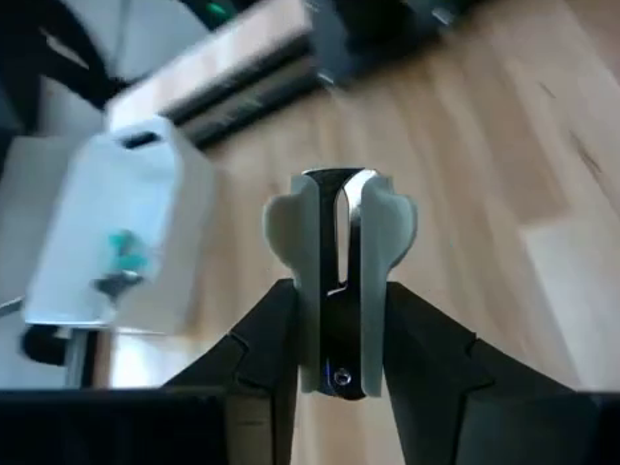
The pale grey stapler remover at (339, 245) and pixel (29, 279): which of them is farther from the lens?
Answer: pixel (29, 279)
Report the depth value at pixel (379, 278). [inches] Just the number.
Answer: 3.9
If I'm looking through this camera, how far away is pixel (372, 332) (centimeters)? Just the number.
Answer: 9.8
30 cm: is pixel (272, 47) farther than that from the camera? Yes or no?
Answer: Yes.
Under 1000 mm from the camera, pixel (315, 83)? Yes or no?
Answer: Yes.
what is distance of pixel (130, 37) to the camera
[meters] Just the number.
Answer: 2.694
